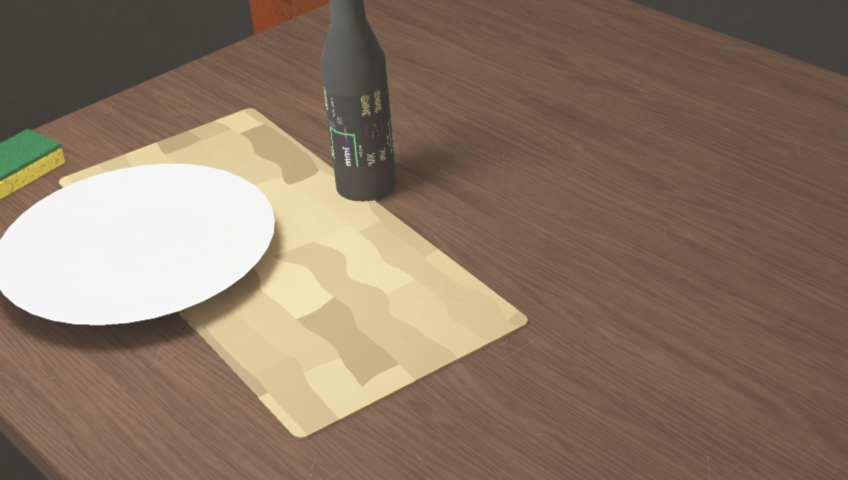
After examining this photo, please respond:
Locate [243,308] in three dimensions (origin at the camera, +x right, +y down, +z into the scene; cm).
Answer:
(-15.6, 5.9, 113.1)

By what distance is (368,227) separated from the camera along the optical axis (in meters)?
1.221

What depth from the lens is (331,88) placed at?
47.10 inches

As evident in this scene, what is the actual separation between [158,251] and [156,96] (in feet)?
1.051

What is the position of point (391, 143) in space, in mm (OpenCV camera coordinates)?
(-31, -92, 1246)

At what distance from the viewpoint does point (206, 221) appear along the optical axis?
4.068ft

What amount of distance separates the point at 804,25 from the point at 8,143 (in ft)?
8.211

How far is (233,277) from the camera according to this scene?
1.133 meters

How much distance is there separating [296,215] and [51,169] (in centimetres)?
28.5

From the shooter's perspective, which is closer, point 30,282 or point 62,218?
point 30,282

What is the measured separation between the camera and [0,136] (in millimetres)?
3165

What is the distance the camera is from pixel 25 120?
3223 millimetres

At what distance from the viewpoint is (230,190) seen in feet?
4.124

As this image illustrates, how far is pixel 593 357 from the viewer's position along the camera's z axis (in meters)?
1.051

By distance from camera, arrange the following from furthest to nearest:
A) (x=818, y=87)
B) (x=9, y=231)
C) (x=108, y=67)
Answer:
1. (x=108, y=67)
2. (x=818, y=87)
3. (x=9, y=231)

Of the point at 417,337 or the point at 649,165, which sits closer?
the point at 417,337

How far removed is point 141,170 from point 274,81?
24.5 centimetres

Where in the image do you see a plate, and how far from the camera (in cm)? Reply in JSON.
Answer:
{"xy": [134, 244], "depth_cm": 121.6}
